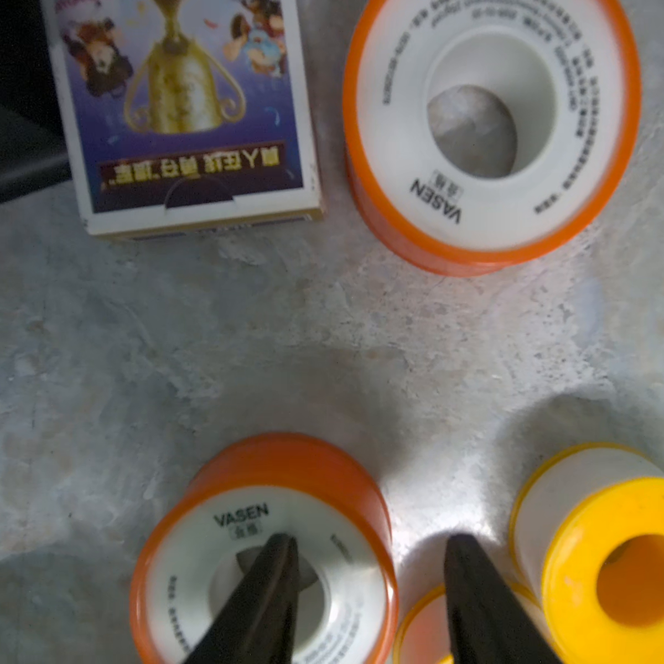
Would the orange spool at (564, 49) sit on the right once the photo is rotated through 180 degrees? no
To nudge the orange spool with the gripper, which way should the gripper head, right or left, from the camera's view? right
